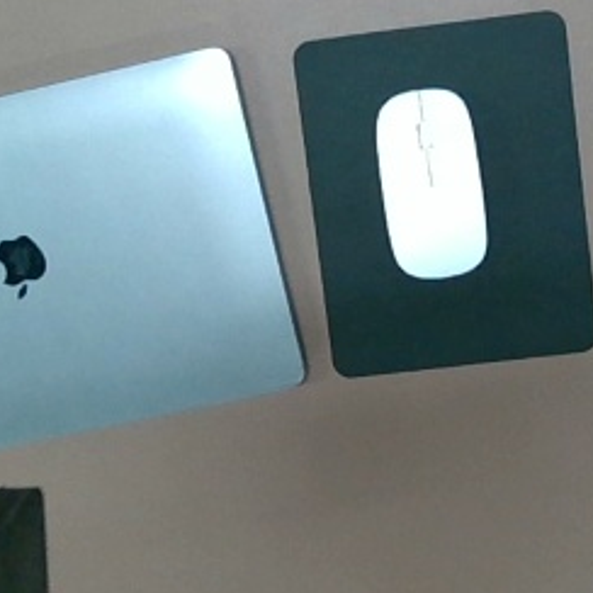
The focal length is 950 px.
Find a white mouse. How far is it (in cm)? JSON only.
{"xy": [428, 159], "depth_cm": 56.8}
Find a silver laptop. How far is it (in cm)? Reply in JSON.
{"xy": [40, 263], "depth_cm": 57.6}
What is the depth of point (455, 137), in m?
0.566
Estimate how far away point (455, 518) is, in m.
0.589
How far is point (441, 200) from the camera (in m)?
0.570
